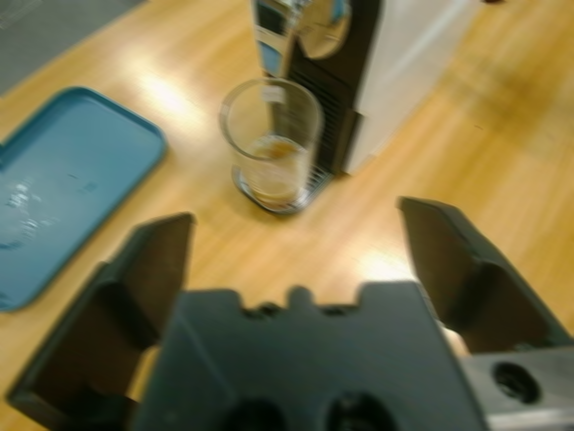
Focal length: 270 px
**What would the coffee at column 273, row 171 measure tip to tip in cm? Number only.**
6.4

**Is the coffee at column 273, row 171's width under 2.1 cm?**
No

